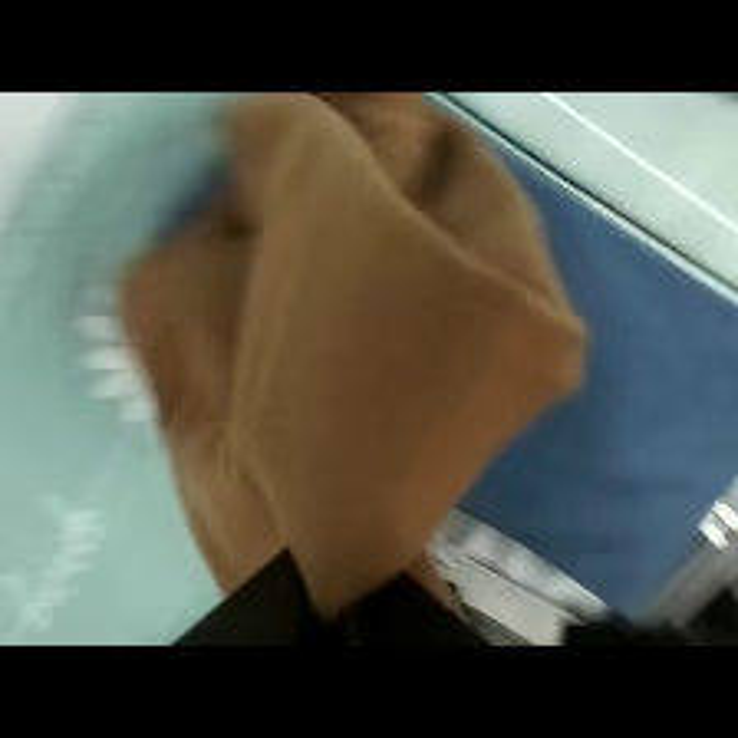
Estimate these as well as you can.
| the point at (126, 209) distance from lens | 457 mm |
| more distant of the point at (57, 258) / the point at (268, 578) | the point at (57, 258) |
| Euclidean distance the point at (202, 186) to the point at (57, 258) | 106 mm |
